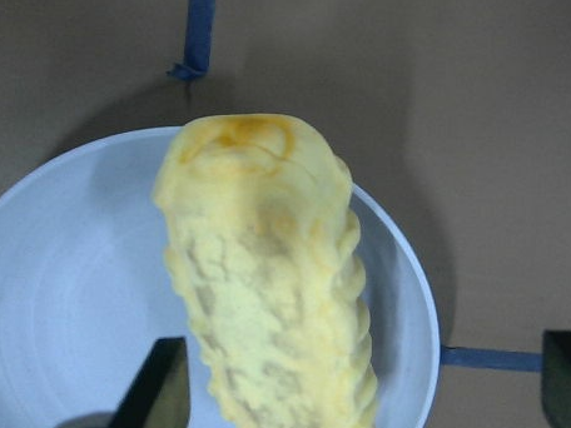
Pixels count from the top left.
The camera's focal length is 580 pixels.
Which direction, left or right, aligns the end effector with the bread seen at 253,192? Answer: left
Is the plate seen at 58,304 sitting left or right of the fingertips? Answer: left
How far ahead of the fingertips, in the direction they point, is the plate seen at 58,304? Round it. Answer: 9 centimetres
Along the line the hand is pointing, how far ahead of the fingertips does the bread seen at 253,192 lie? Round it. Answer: 2 centimetres
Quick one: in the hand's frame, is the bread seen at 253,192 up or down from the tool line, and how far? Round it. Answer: up by 4 centimetres
